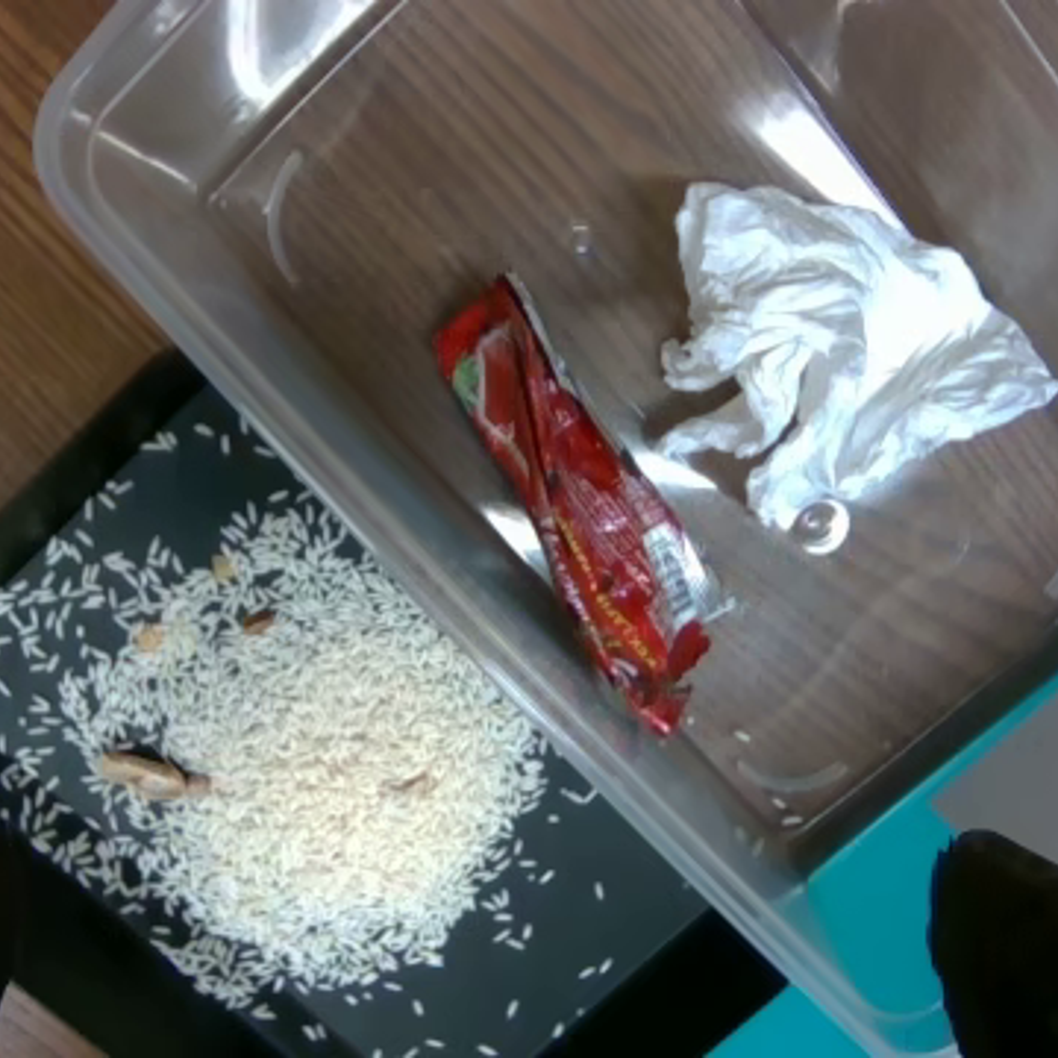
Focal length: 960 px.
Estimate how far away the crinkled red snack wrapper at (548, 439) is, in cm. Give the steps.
Physical size: about 13.1 cm
Edge pixels: (470, 305), (683, 671)
Size in pixels = sqrt((683 - 470)^2 + (671 - 305)^2) = 423 px
Depth = focal length * physical size / size in pixels = 960 * 13.1 / 423 = 29.7 cm
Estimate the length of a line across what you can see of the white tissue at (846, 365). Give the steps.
Physical size: about 11.3 cm
Edge pixels: (665, 345), (1057, 390)
Size in pixels = sqrt((1057 - 665)^2 + (390 - 345)^2) = 395 px
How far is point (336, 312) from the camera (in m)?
0.295
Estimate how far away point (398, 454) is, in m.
0.299
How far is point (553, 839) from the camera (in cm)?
33.1
